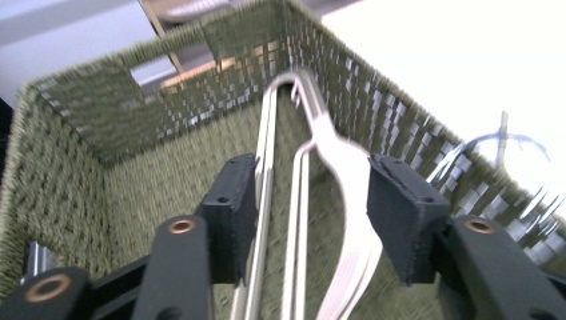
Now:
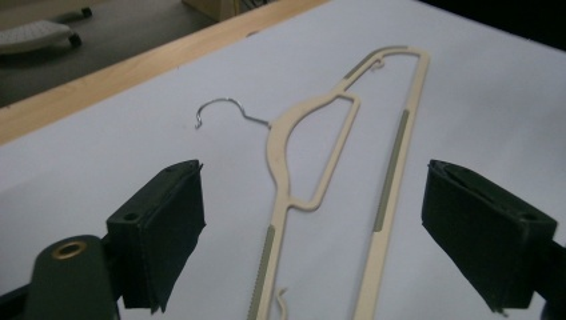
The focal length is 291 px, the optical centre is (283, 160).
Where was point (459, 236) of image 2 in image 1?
on the gripper
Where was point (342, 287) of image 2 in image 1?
out of view
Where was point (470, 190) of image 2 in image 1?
on the gripper
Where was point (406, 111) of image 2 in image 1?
out of view
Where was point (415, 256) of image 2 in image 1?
out of view
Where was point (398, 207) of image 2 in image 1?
out of view
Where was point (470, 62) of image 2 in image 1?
out of view
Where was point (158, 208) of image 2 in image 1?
on the gripper
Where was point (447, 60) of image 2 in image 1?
out of view
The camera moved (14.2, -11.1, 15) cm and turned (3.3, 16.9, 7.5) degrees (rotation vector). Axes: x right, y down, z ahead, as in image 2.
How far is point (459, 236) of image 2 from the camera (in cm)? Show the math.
In image 1: it moves with the camera, so can't triangulate
Depth ≈ 8.0 cm
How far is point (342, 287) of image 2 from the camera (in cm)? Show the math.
In image 1: out of view, so can't triangulate
Depth ≈ 19.4 cm
